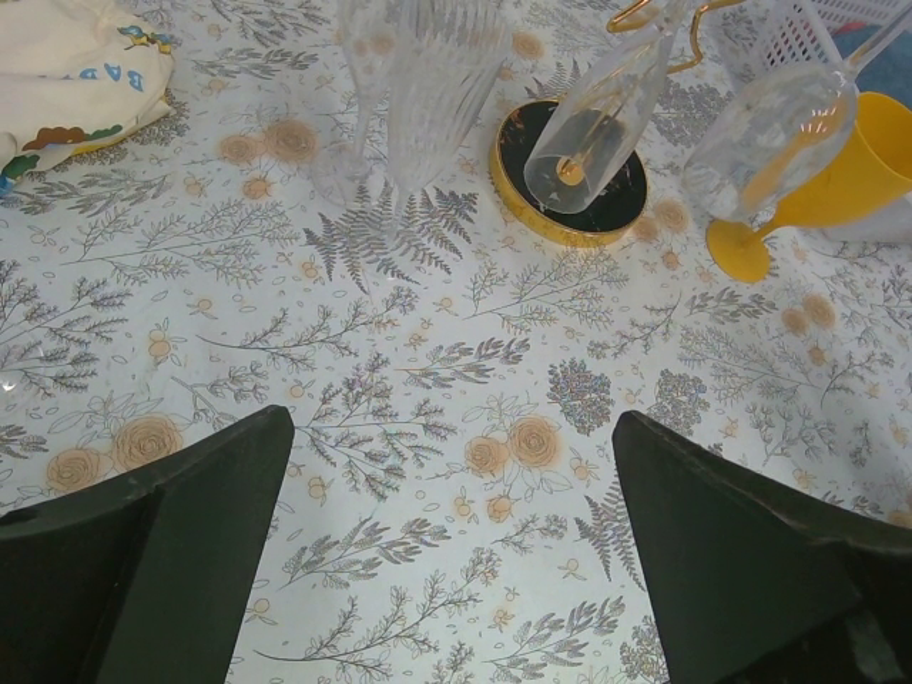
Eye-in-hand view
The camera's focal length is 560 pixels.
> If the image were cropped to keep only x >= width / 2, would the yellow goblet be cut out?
no
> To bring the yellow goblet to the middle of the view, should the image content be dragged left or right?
left
